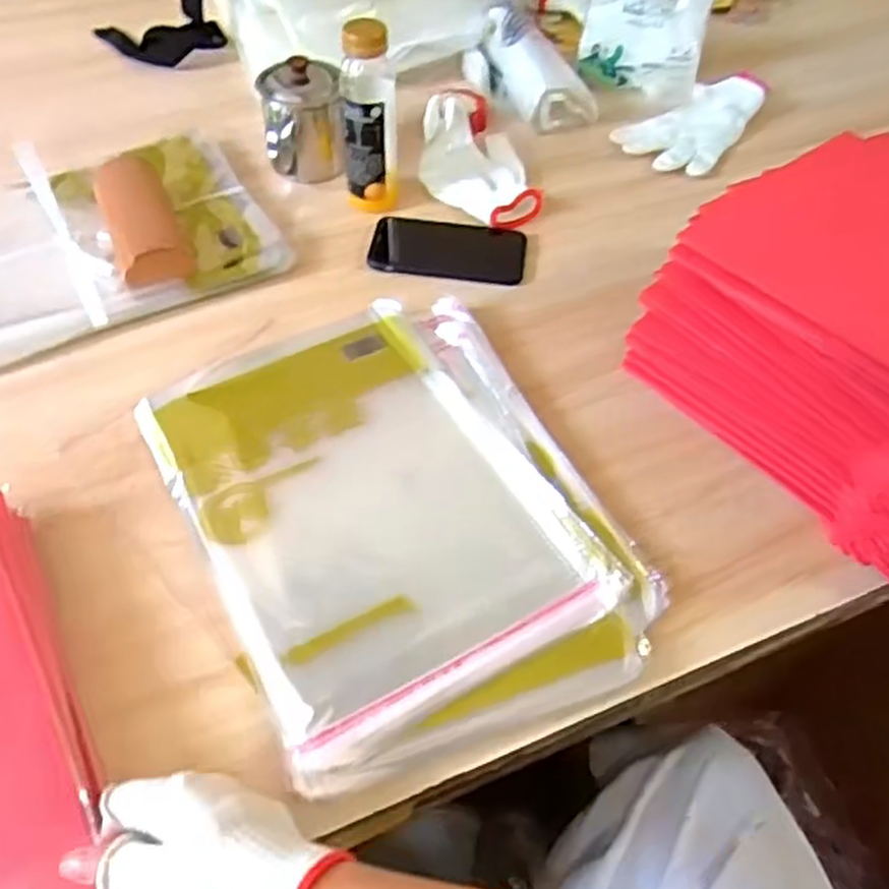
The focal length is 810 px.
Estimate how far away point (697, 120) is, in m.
0.921
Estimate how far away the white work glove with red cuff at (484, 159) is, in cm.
87.4
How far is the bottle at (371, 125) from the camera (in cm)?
78.1
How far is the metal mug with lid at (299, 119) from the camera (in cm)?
84.6
